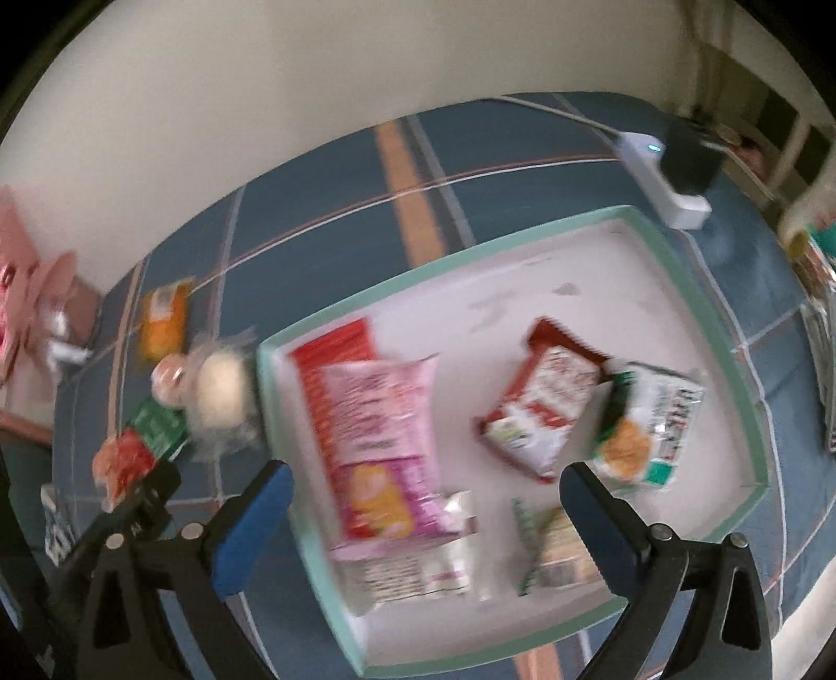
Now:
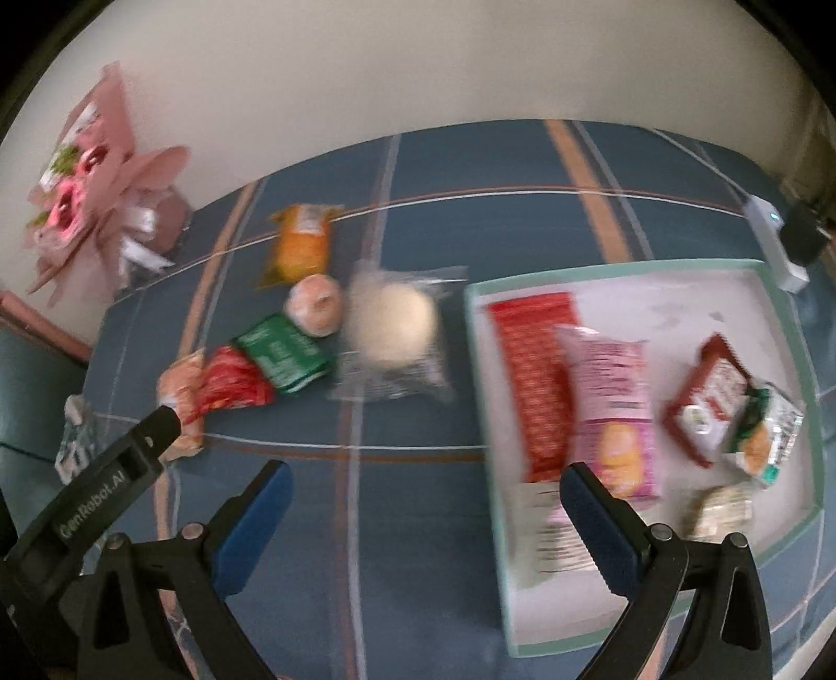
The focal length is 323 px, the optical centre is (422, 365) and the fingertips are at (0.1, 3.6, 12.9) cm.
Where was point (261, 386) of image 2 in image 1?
[152, 459]
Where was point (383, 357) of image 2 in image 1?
[208, 423]
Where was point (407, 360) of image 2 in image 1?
[229, 422]
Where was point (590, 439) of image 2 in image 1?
[341, 485]
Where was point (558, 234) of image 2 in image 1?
[371, 251]
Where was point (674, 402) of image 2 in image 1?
[484, 417]
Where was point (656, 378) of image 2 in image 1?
[468, 390]
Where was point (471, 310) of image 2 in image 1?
[265, 368]
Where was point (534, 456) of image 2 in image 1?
[336, 498]
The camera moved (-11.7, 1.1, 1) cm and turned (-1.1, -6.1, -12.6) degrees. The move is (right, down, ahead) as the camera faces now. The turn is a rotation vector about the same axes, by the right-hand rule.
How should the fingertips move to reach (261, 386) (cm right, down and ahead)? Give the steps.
In image 1: (152, 459)
Lens distortion: too large to triangulate
Depth by eye: about 23.8 cm
Right of the camera: about -13.1 cm
Down from the camera: about 1.7 cm
From the fingertips = (right, down, depth) - fingertips = (-13.1, 1.7, 23.8) - (0.1, 3.6, 12.9) = (-13.2, -1.9, 10.9) cm
Would the fingertips close on that exact spot? no
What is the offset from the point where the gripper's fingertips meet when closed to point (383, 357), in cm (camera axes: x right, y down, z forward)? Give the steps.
In image 1: (208, 423)
Lens distortion: too large to triangulate
Depth by eye: about 20.6 cm
Right of the camera = (x - centre x) * depth / focal length = (383 - 422) * 20.6 / 323 = -2.5 cm
Down from the camera = (y - centre y) * depth / focal length = (357 - 365) * 20.6 / 323 = -0.5 cm
From the fingertips = (right, down, depth) - fingertips = (-2.5, -0.5, 20.6) - (0.1, 3.6, 12.9) = (-2.6, -4.1, 7.7) cm
Would the fingertips close on that exact spot? no
